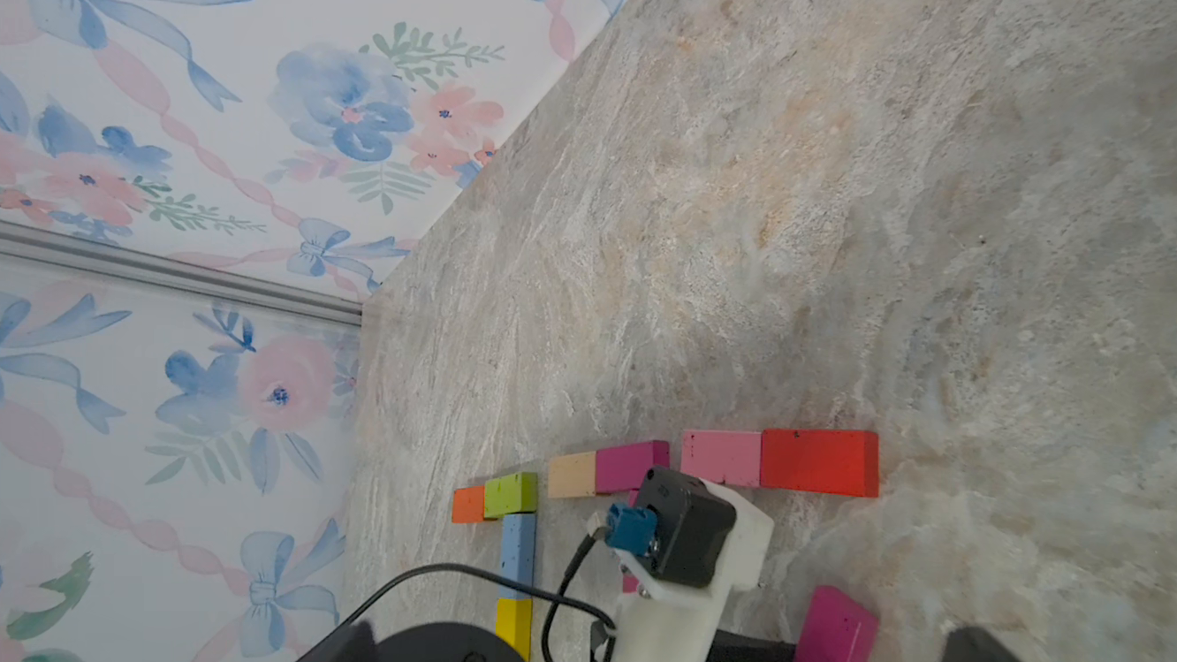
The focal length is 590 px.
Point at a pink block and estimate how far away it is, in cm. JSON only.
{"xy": [840, 628], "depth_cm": 27.9}
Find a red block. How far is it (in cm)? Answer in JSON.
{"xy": [810, 460], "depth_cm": 30.9}
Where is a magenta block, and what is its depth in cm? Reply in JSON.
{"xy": [622, 463], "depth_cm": 41.4}
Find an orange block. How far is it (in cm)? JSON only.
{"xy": [469, 500], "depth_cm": 55.3}
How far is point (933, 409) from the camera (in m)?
0.285
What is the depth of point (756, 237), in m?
0.388
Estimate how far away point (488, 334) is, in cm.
62.6
